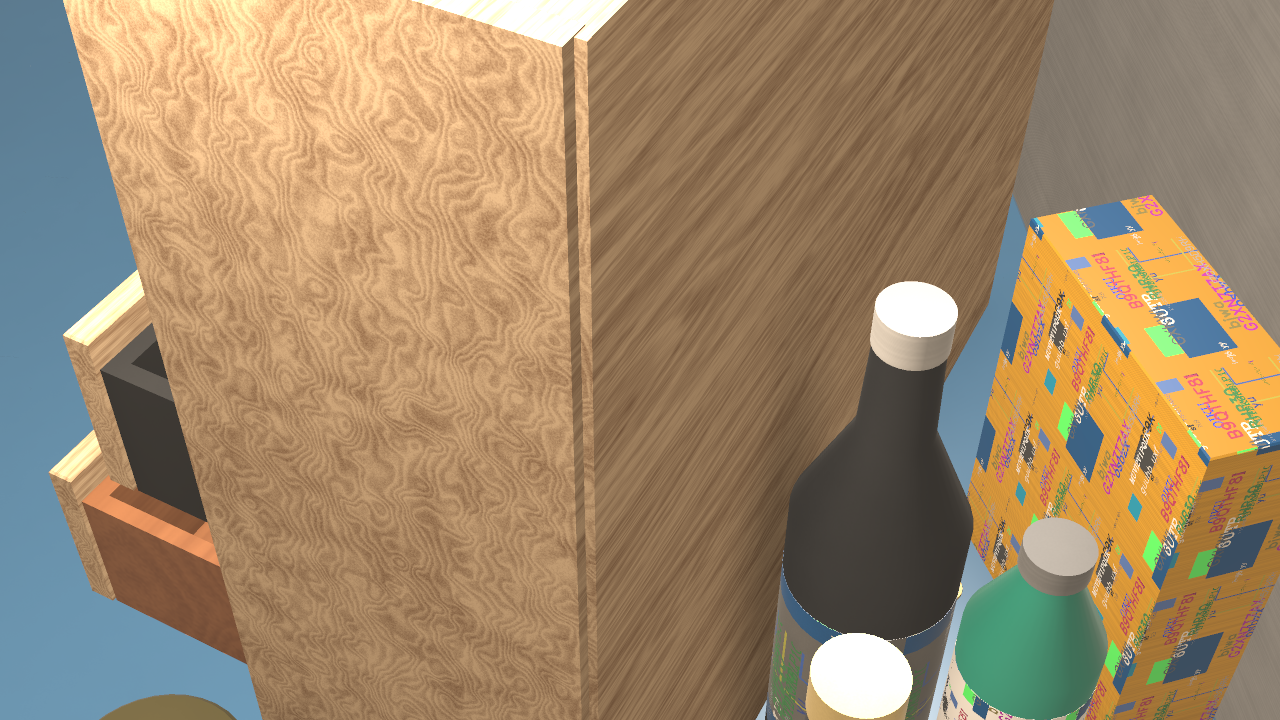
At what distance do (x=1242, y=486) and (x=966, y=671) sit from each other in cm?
13.8

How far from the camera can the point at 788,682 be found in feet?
2.371

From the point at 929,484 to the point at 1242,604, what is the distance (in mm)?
202

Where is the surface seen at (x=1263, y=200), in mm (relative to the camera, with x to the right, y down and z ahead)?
(469, -120, 1220)

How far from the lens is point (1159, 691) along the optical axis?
77.2 cm

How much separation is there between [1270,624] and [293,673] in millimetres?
865

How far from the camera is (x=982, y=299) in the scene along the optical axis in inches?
39.75

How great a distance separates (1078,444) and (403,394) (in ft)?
1.259

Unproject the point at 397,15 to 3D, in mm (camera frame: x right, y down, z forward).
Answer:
(-58, -82, 386)

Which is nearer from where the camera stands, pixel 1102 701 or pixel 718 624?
pixel 718 624

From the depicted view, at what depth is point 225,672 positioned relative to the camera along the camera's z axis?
83.3cm

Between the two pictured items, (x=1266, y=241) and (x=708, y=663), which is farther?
(x=1266, y=241)

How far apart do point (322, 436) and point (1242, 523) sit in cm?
39.6

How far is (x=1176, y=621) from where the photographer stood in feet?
2.393

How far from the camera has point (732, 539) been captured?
64.8 centimetres

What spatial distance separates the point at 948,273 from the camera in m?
0.875

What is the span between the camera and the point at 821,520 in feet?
2.129

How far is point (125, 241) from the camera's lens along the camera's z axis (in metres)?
1.074

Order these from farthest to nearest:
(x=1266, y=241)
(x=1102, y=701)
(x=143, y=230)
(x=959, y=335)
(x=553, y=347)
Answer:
(x=1266, y=241)
(x=959, y=335)
(x=1102, y=701)
(x=143, y=230)
(x=553, y=347)

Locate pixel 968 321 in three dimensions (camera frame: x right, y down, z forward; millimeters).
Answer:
(200, -23, 990)

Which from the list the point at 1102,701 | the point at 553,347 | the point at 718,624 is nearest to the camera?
the point at 553,347

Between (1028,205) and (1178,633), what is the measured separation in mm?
1115

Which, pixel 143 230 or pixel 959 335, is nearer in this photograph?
pixel 143 230
